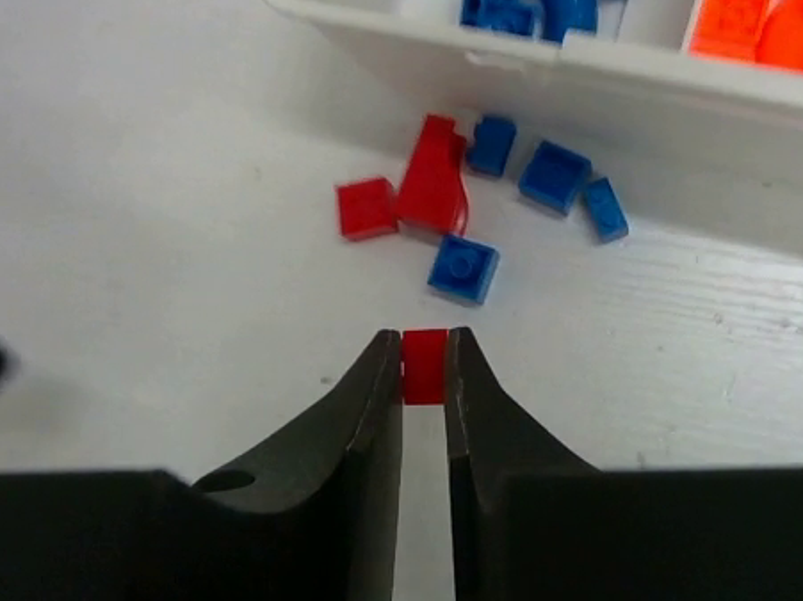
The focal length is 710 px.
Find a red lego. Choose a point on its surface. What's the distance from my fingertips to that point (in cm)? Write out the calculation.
Where the fingertips would meet: pixel (427, 344), depth ≈ 14.9 cm
Red lego: pixel (367, 212), depth ≈ 21.2 cm
Forward = object depth - fingertip depth = 21.2 - 14.9 = 6.3 cm
Right of the fingertips ≈ -2.0 cm
Down from the fingertips ≈ -3.2 cm
Straight-line distance = √(forward² + right² + down²) = √(6.3² + (-2.0)² + (-3.2)²) = 7.3 cm
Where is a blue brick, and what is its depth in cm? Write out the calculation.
Location: (462, 274)
Edge pixels: (436, 260), (492, 278)
Size in pixels = √((492 - 436)² + (278 - 260)²) = 59 px
Real size ≈ 1.7 cm
Distance from the camera = focal length · real size / size in pixels = 710 · 1.7 / 59 = 20.5 cm
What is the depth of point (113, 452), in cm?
22.7
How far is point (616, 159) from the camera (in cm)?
20.6
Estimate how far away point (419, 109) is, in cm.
22.5
